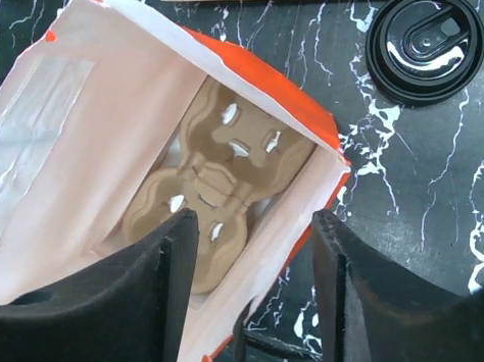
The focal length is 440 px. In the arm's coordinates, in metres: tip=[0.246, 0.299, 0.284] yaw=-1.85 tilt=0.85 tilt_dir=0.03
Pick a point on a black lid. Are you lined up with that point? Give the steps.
Black lid: pixel (425, 37)
Going straight down, the gripper lands at: (358, 164)
Error right in the picture ~ 0.057 m
Error up in the picture ~ 0.100 m
Picture right, in the arm's axes = (cos(yaw), sin(yaw)) = (cos(-1.85), sin(-1.85)) = (-0.276, -0.961)
Picture up, in the arm's axes = (-sin(yaw), cos(yaw)) = (0.961, -0.276)
Move = error right * picture right + error up * picture up = 0.057 * (-0.276, -0.961) + 0.100 * (0.961, -0.276) = (0.080, -0.082) m
Target = tip + move = (0.246, 0.299) + (0.080, -0.082) = (0.326, 0.217) m
Distance to move = sqrt(0.080**2 + (-0.082)**2) = 0.115 m
Lined up (within 0.02 m)? 0.115 >= 0.02, so no
